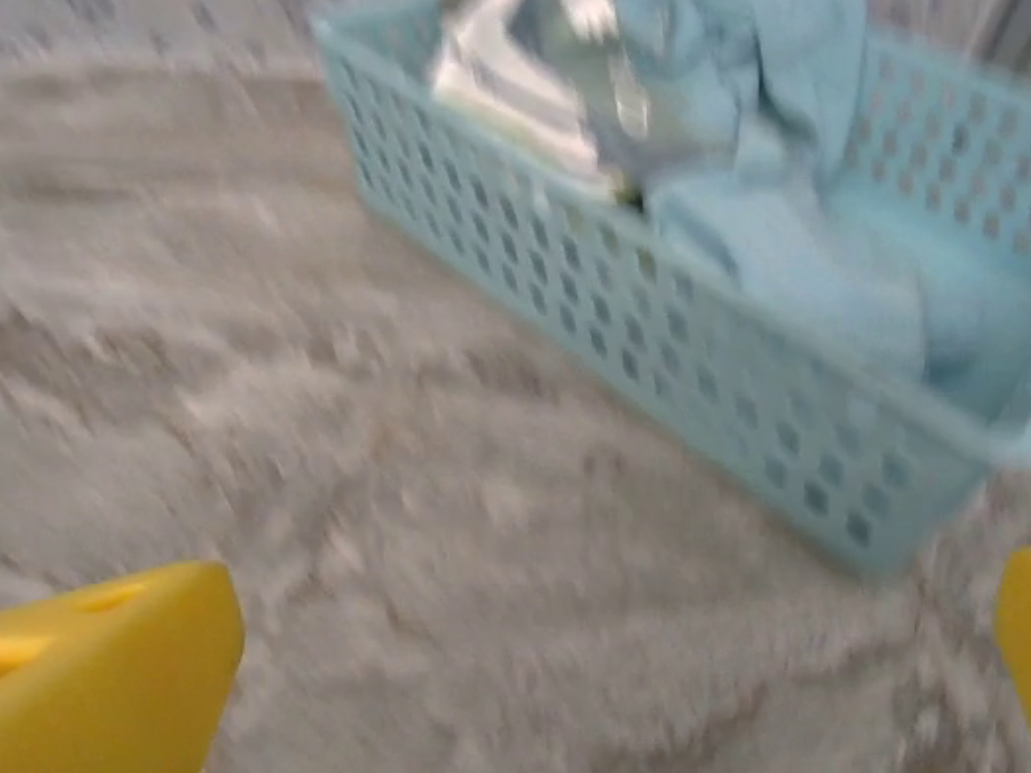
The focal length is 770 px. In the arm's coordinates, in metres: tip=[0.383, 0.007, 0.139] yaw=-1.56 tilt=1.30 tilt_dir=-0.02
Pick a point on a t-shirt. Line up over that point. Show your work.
T-shirt: at (765, 125)
Going straight down, the gripper lands: below the image
Offset right in the image ≈ 0.083 m
Offset up in the image ≈ 0.280 m
Image right, in the arm's axes = (cos(yaw), sin(yaw)) = (cos(-1.56), sin(-1.56)) = (0.011, -1.000)
Image up, in the arm's axes = (-sin(yaw), cos(yaw)) = (1.000, 0.011)
Move = offset right × image right + offset up × image up = 0.083 × (0.011, -1.000) + 0.280 × (1.000, 0.011) = (0.281, -0.080) m
Target = tip + move = (0.383, 0.007) + (0.281, -0.080) = (0.664, -0.073) m
Length of the move = √(0.281² + (-0.080)²) = 0.292 m
Lined up already (within 0.02 m)? 0.292 ≥ 0.02, so no
